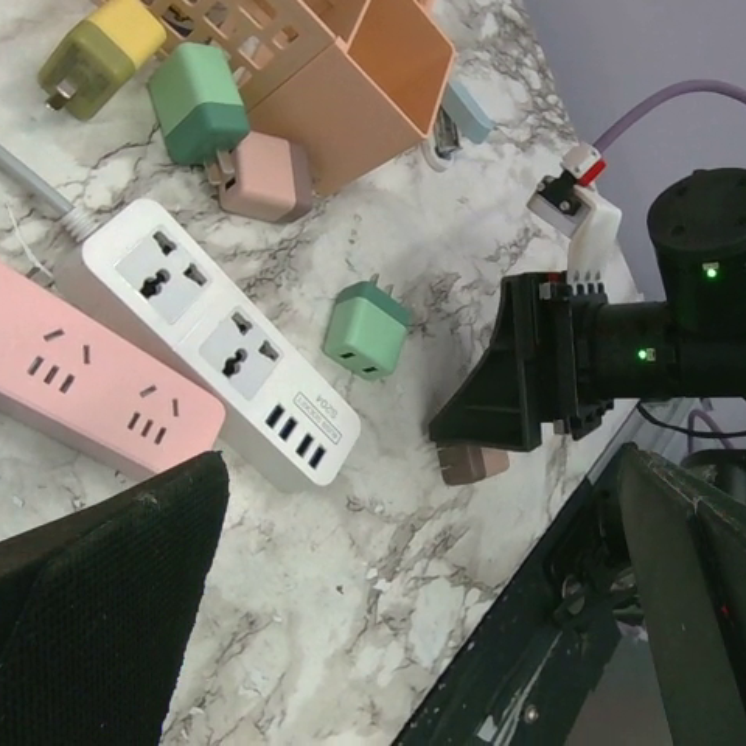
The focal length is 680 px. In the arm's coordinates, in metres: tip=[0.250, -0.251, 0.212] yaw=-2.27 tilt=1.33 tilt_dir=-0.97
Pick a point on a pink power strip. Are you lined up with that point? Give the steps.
Pink power strip: pixel (2, 341)
Going straight down, the gripper lands at: (70, 536)
Offset right in the picture ~ -0.045 m
Offset up in the picture ~ 0.065 m
Picture right, in the arm's axes = (cos(yaw), sin(yaw)) = (cos(-2.27), sin(-2.27)) = (-0.644, -0.765)
Picture up, in the arm's axes = (-sin(yaw), cos(yaw)) = (0.765, -0.644)
Move = offset right * picture right + offset up * picture up = -0.045 * (-0.644, -0.765) + 0.065 * (0.765, -0.644) = (0.079, -0.007) m
Target = tip + move = (0.250, -0.251) + (0.079, -0.007) = (0.329, -0.258) m
Length of the move = sqrt(0.079**2 + (-0.007)**2) = 0.079 m
Lined up (within 0.02 m)? 0.079 >= 0.02, so no
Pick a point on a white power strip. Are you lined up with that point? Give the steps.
White power strip: pixel (140, 278)
Going straight down, the gripper lands at: (70, 536)
Offset right in the picture ~ -0.001 m
Offset up in the picture ~ 0.106 m
Picture right, in the arm's axes = (cos(yaw), sin(yaw)) = (cos(-2.27), sin(-2.27)) = (-0.644, -0.765)
Picture up, in the arm's axes = (-sin(yaw), cos(yaw)) = (0.765, -0.644)
Move = offset right * picture right + offset up * picture up = -0.001 * (-0.644, -0.765) + 0.106 * (0.765, -0.644) = (0.082, -0.067) m
Target = tip + move = (0.250, -0.251) + (0.082, -0.067) = (0.332, -0.318) m
Length of the move = sqrt(0.082**2 + (-0.067)**2) = 0.106 m
Lined up (within 0.02 m)? 0.106 >= 0.02, so no
